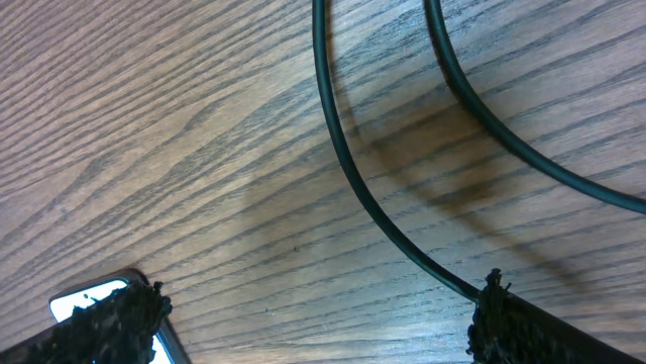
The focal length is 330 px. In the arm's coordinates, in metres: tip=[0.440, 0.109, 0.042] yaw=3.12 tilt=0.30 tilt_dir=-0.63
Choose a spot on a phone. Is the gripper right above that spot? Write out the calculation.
Phone: pixel (79, 296)
Spot straight below the gripper: (349, 232)
Error right in the picture ~ -0.155 m
Error up in the picture ~ -0.055 m
Picture right, in the arm's axes = (cos(yaw), sin(yaw)) = (cos(3.12), sin(3.12)) = (-1.000, 0.022)
Picture up, in the arm's axes = (-sin(yaw), cos(yaw)) = (-0.022, -1.000)
Move = error right * picture right + error up * picture up = -0.155 * (-1.000, 0.022) + (-0.055) * (-0.022, -1.000) = (0.156, 0.052) m
Goal = tip + move = (0.440, 0.109) + (0.156, 0.052) = (0.596, 0.161) m
Distance to move = sqrt(0.156**2 + 0.052**2) = 0.164 m
Lined up (within 0.02 m)? 0.164 >= 0.02, so no
